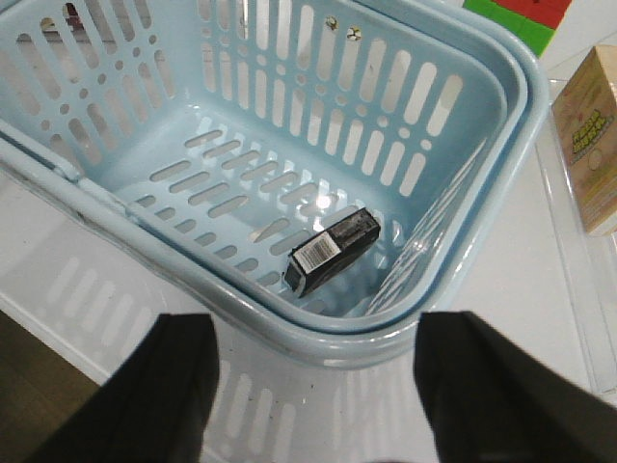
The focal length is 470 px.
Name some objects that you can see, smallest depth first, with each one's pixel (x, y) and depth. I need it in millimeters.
1. small black box: [327, 254]; 340 mm
2. clear plastic container: [589, 262]; 423 mm
3. brown cardboard box: [585, 112]; 440 mm
4. light blue plastic basket: [207, 140]; 453 mm

